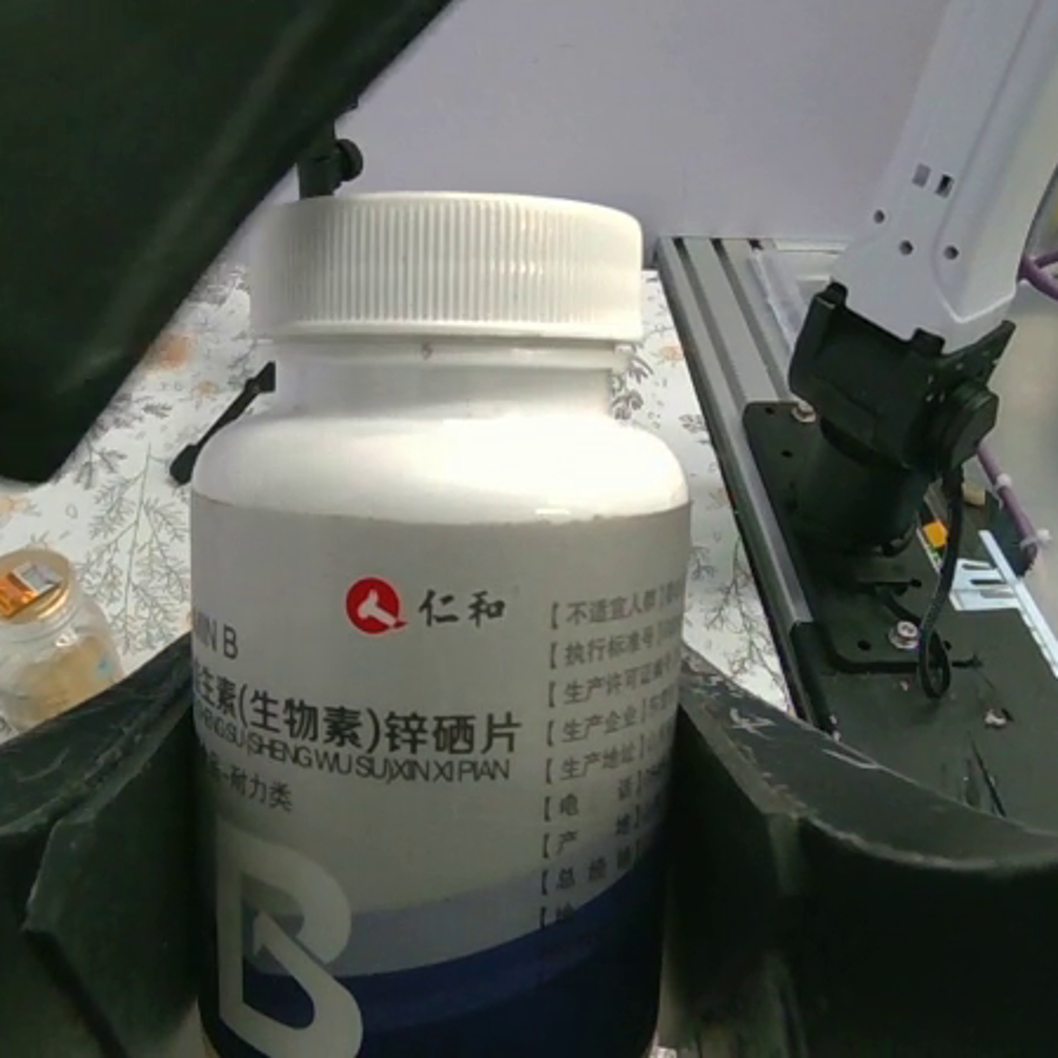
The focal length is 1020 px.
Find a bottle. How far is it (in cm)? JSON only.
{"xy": [439, 517], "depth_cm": 8.2}
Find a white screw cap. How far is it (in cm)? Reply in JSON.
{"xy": [496, 267], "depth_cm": 8.7}
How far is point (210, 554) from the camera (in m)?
0.093
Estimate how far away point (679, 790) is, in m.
0.105
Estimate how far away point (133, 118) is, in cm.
6.9
